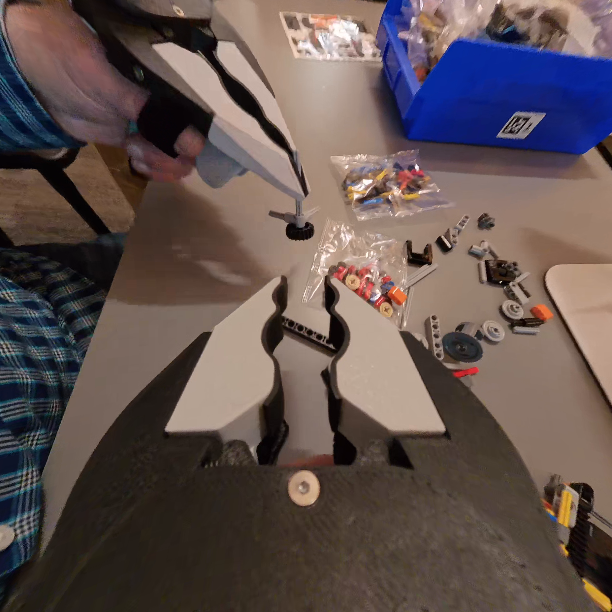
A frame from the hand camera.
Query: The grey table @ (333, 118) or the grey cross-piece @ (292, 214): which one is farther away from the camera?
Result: The grey table.
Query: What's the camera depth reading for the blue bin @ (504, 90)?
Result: 0.287 meters.
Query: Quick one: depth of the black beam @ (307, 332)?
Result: 0.209 meters.
